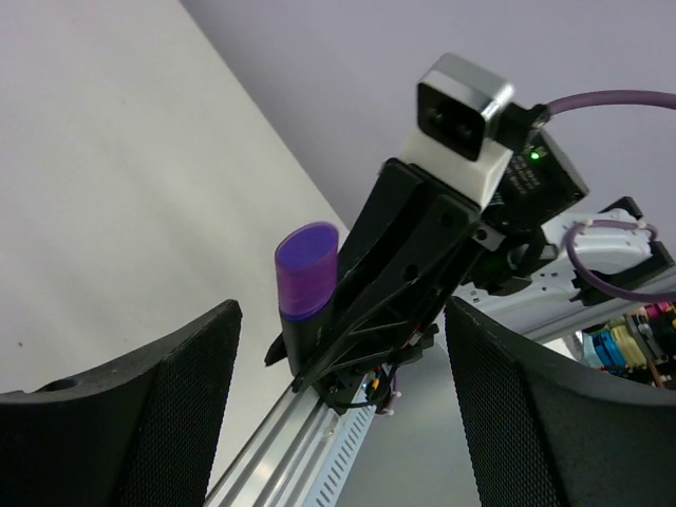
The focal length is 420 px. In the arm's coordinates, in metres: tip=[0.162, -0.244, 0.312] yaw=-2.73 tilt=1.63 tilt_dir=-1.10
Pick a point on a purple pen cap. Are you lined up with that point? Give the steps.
Purple pen cap: pixel (306, 258)
Where the gripper would land if it went straight down: (52, 486)
Error right in the image: about -0.021 m (measured in the arm's xy plane; from this camera angle, the point appears right of the landing spot)
Error up in the image: about 0.007 m
Image right, in the arm's axes = (cos(yaw), sin(yaw)) = (cos(-2.73), sin(-2.73)) = (-0.916, -0.400)
Image up, in the arm's axes = (-sin(yaw), cos(yaw)) = (0.400, -0.916)
Move = error right * image right + error up * image up = -0.021 * (-0.916, -0.400) + 0.007 * (0.400, -0.916) = (0.022, 0.002) m
New position = tip + move = (0.162, -0.244) + (0.022, 0.002) = (0.184, -0.242) m
Length of the move = sqrt(0.022^2 + 0.002^2) = 0.022 m
Lined up (within 0.02 m)? 0.022 >= 0.02, so no
